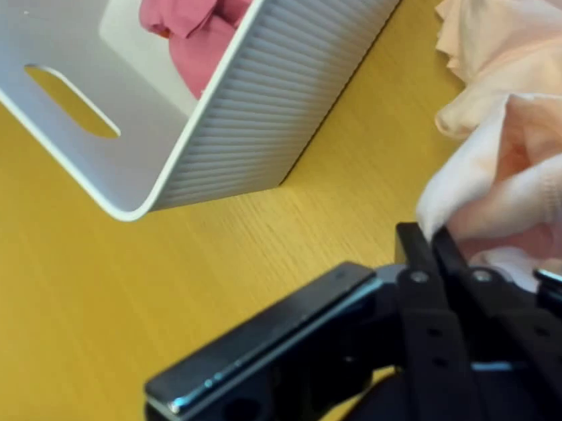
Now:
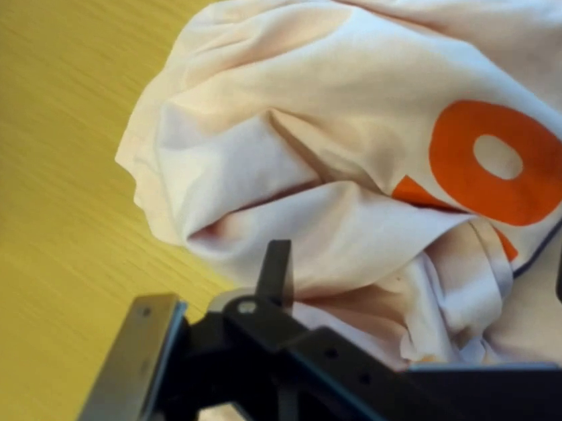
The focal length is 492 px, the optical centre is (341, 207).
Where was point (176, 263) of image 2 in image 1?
hidden
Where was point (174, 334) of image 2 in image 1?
on the gripper
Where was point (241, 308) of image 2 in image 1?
on the gripper
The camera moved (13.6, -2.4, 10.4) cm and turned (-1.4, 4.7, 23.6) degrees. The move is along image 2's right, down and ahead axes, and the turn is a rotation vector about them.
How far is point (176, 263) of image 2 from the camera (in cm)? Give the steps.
Match in image 1: hidden, so can't triangulate
Depth by eye ≈ 27.3 cm
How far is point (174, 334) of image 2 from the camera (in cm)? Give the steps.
Match in image 1: it moves with the camera, so can't triangulate
Depth by eye ≈ 10.3 cm
